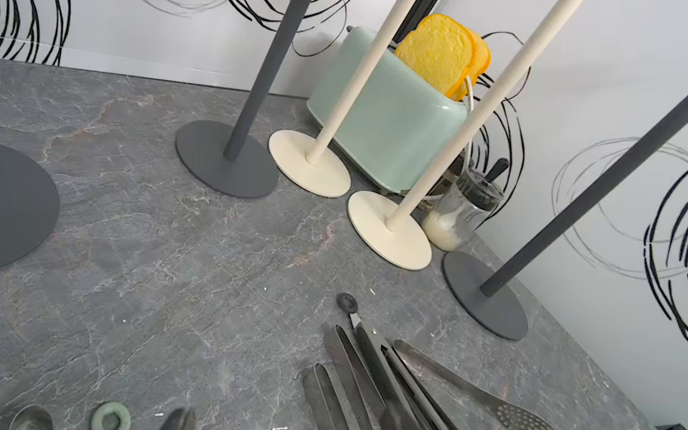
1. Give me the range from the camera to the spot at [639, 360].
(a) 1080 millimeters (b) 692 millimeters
(b) 692 millimeters
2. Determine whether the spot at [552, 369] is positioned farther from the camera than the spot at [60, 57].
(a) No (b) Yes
(b) Yes
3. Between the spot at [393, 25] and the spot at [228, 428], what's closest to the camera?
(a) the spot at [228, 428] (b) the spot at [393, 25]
(a) the spot at [228, 428]
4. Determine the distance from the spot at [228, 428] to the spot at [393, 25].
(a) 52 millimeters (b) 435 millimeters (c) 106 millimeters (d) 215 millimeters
(b) 435 millimeters
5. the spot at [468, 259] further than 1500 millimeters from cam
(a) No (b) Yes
(a) No
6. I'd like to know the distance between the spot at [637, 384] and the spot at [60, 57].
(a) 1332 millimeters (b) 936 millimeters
(b) 936 millimeters
